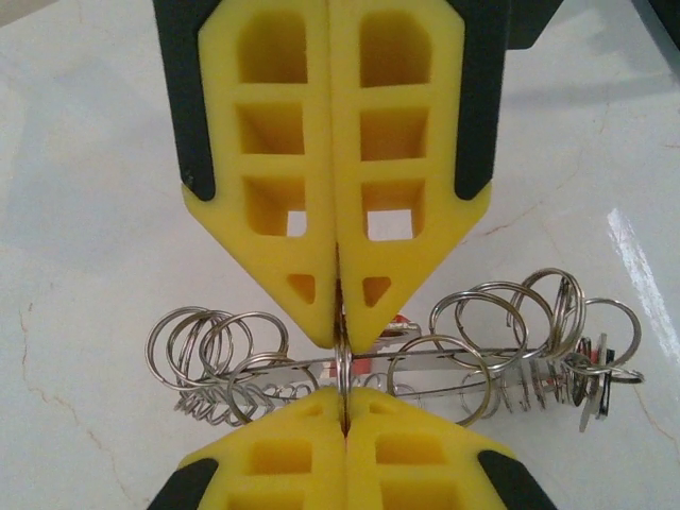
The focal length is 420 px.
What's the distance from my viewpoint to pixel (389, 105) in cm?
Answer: From the lens, pixel (389, 105) is about 6.4 centimetres away.
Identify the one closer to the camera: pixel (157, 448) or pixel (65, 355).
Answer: In this photo, of pixel (157, 448) and pixel (65, 355), the one closer to the camera is pixel (157, 448).
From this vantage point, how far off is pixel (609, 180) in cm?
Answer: In camera coordinates, pixel (609, 180) has a depth of 23.0 centimetres.
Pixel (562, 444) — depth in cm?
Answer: Pixel (562, 444) appears at a camera distance of 19.3 centimetres.
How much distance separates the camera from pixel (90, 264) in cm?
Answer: The depth at pixel (90, 264) is 33.3 centimetres.
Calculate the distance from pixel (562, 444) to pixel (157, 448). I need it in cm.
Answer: A straight line from pixel (562, 444) to pixel (157, 448) would be 22.8 centimetres long.
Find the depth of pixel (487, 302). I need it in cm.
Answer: The z-distance from the camera to pixel (487, 302) is 22.7 centimetres.
